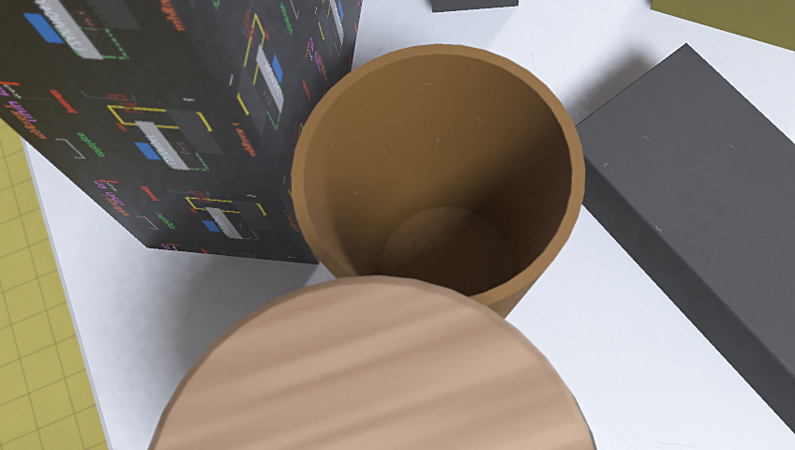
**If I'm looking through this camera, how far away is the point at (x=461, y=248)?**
Depth: 28.0cm.

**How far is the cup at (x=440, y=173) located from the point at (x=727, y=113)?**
That's roughly 8.9cm.

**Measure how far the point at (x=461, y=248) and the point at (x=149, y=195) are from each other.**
My estimate is 10.1cm.

